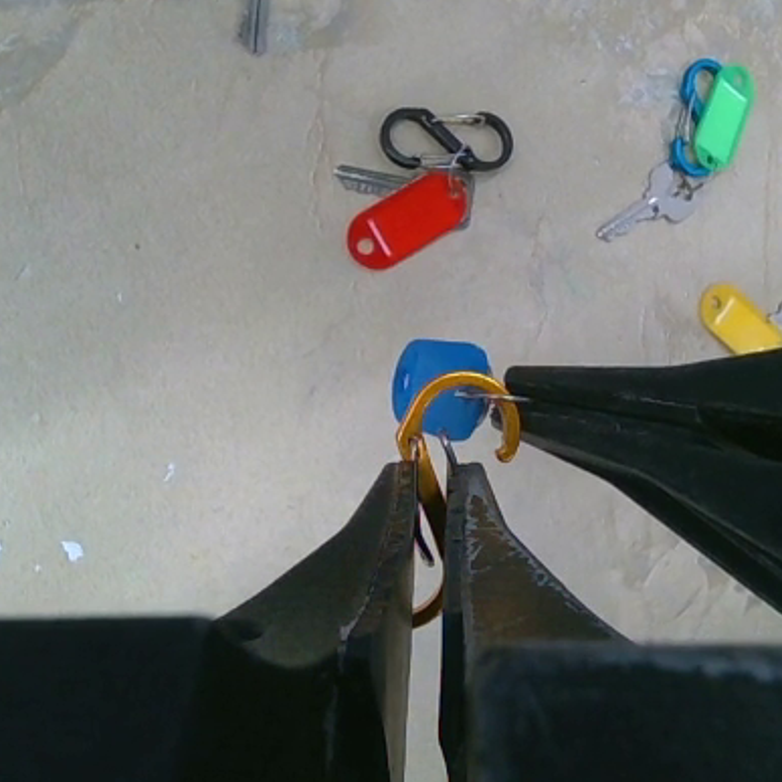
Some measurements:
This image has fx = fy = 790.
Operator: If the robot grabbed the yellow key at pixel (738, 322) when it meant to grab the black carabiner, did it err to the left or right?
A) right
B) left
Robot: A
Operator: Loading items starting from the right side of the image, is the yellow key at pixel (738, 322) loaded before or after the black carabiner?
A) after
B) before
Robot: B
